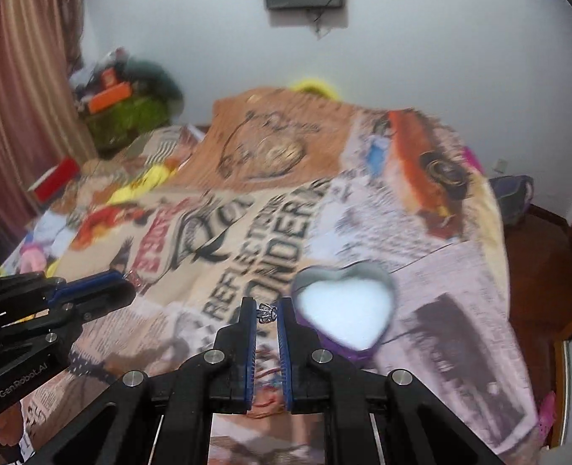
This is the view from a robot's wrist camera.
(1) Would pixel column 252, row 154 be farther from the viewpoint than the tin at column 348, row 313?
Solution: Yes.
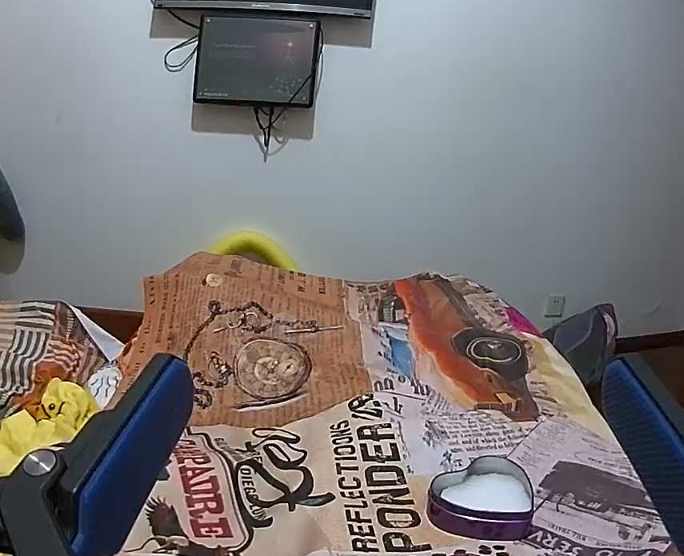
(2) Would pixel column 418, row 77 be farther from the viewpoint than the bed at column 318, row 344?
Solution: Yes.
